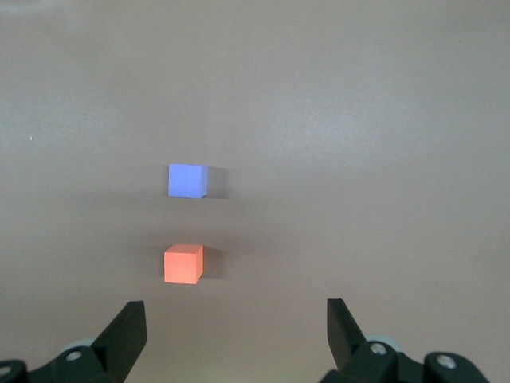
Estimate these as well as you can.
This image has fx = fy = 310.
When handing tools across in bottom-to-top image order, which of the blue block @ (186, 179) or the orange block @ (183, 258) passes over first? the orange block
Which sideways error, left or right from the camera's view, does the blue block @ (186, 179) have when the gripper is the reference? left
